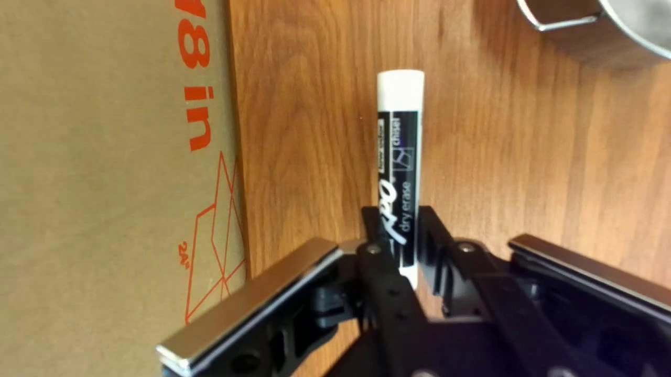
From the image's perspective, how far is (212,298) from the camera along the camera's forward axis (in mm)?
228

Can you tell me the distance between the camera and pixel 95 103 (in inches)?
5.14

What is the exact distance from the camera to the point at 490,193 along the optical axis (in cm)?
22.4

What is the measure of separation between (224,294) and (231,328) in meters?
0.164

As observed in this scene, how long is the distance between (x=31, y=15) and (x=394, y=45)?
0.160 metres

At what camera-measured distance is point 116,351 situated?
0.145 m

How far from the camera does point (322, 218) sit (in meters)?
0.246

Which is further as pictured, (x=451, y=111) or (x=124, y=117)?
(x=451, y=111)

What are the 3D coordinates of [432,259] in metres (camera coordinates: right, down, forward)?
(0.036, 0.027, 0.146)

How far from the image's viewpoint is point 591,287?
0.345ft

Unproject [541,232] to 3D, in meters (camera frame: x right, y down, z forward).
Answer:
(0.119, 0.025, 0.225)

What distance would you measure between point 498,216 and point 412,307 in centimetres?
15.6

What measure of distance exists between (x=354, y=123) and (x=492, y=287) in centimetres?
14.6

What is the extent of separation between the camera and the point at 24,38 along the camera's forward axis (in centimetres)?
10.5

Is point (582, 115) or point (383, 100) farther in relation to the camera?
point (582, 115)

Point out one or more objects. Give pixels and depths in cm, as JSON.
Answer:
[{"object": "marker", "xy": [400, 152], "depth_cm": 15.3}, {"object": "pot", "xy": [603, 44], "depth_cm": 15.6}]

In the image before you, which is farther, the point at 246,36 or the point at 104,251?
the point at 246,36

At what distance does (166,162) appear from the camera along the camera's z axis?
0.575 ft
